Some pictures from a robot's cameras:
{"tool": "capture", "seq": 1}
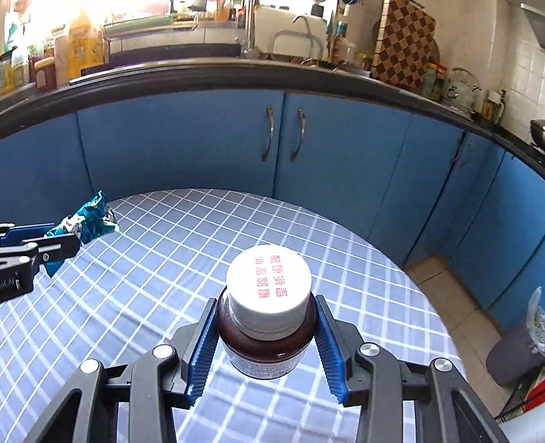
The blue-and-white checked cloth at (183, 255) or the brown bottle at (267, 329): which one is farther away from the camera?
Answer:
blue-and-white checked cloth
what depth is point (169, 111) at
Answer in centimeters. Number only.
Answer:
37.4
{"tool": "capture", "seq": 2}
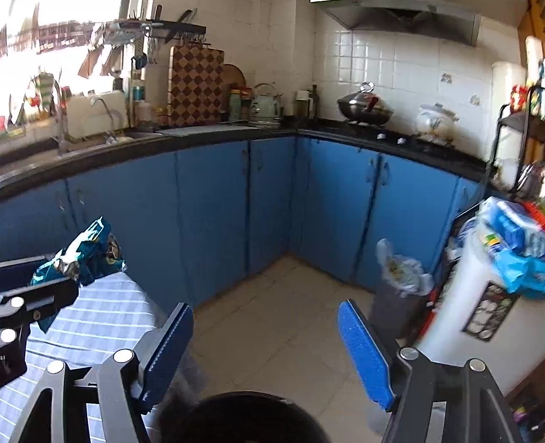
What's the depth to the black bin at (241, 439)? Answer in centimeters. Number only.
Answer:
36.1
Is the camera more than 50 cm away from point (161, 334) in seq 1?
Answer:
no
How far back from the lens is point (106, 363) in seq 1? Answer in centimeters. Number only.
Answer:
16.0
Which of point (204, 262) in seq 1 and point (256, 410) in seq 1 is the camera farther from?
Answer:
point (204, 262) in seq 1
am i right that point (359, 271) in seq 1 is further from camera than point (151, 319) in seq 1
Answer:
yes
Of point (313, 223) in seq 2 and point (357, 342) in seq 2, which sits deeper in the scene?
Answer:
point (313, 223) in seq 2
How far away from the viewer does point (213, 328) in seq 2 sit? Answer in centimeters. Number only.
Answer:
104.3
